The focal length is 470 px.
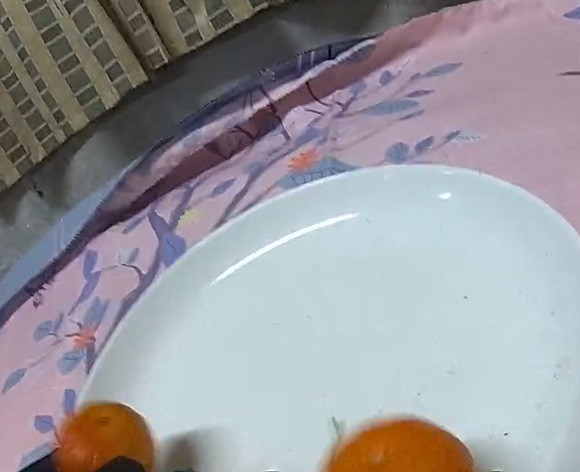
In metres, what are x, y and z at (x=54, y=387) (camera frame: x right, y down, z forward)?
(-0.196, 0.106, 0.335)

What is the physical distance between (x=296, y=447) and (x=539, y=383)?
0.099m

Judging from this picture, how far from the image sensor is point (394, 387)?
177mm

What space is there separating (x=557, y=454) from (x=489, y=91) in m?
0.318

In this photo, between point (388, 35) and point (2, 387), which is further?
point (388, 35)

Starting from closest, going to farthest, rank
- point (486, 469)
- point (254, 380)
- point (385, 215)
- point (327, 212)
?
point (486, 469), point (254, 380), point (385, 215), point (327, 212)

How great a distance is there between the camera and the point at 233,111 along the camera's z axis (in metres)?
0.484

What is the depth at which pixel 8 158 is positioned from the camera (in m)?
1.030

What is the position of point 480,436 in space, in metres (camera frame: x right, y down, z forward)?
(0.064, 0.067, 0.141)

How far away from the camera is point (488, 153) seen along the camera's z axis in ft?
0.920

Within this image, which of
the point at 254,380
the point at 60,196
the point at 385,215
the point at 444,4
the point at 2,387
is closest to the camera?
the point at 254,380

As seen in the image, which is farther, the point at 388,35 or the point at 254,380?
the point at 388,35

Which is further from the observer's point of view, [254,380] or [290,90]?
[290,90]

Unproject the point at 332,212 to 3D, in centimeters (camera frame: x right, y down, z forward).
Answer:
(2.4, -1.3, 27.2)

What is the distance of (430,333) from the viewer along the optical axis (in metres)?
0.189

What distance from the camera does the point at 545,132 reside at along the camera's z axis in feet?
0.897

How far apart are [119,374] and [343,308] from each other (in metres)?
0.133

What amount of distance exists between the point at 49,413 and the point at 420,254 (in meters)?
0.291

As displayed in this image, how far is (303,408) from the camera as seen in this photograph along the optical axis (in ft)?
0.628

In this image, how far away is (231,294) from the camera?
0.273 metres

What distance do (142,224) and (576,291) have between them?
0.389 m

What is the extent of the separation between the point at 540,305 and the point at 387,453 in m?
0.101

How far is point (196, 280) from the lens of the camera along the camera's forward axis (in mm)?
283
